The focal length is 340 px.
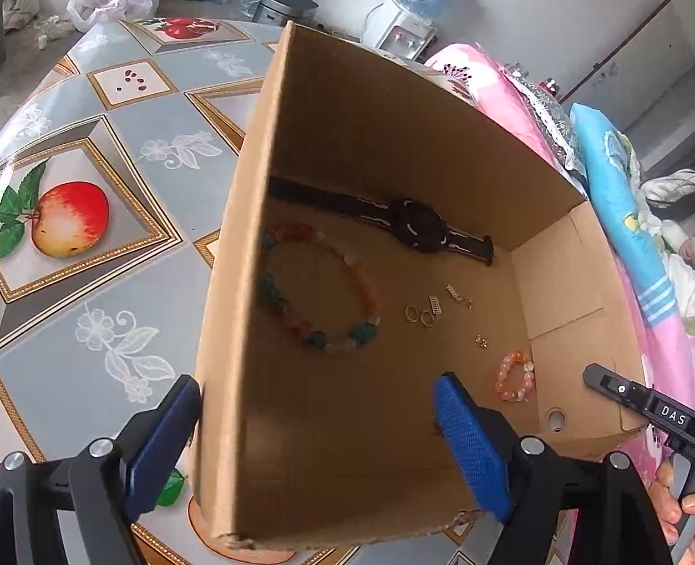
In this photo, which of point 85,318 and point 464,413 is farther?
point 85,318

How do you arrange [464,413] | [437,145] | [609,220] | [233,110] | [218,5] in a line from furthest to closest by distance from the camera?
[218,5], [609,220], [233,110], [437,145], [464,413]

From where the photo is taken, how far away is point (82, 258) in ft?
0.481

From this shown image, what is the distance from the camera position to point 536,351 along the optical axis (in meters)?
0.292

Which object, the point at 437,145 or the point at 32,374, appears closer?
the point at 32,374

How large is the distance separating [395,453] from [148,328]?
0.161 metres

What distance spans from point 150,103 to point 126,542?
0.284 m

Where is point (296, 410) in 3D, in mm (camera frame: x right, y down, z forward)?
(-27, 69, 173)

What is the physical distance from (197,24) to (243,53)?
0.278 feet

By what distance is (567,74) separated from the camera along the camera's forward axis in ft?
5.562

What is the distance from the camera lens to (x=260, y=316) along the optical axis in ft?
0.607

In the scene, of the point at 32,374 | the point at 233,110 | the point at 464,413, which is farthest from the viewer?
the point at 233,110

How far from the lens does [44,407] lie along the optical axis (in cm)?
10.7

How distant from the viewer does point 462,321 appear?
265mm

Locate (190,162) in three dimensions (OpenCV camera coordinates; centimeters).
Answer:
(-10.8, -8.5, 20.9)

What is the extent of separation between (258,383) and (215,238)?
0.091 m

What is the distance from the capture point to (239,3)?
125.6 cm

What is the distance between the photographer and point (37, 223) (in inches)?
5.34

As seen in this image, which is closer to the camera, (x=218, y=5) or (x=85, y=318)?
(x=85, y=318)

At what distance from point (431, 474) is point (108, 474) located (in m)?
0.184

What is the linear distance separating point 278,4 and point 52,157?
1490 mm

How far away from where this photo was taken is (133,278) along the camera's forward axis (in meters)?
0.160

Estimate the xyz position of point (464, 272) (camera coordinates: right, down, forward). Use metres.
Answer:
(0.105, -0.009, 0.291)
